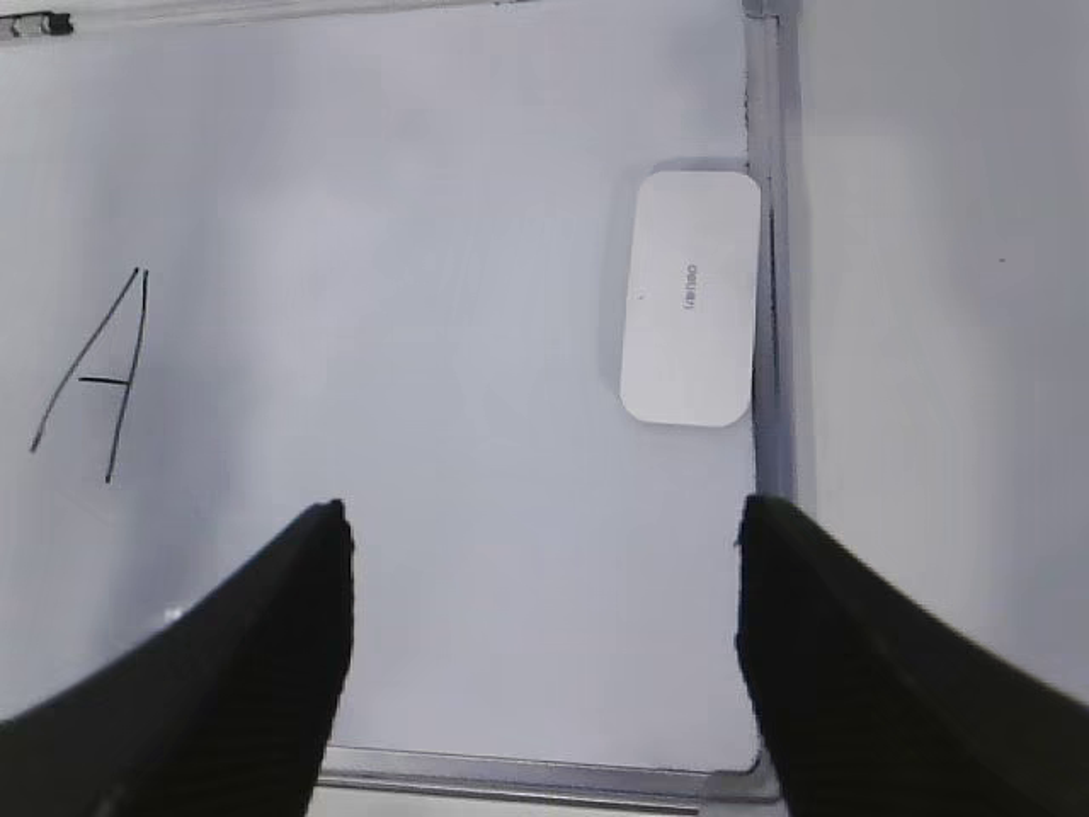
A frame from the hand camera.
How long is the white eraser @ x=689, y=331 from one end to the other?
[A] 7.7 inches [B] 11.5 inches [C] 5.1 inches
[C]
I want to know how far the white eraser @ x=689, y=331 is from the camera.
[A] 15.7 inches [B] 27.9 inches
[A]
Give your best guess for how wide the white eraser @ x=689, y=331 is.
[A] 4.2 inches [B] 2.3 inches
[B]
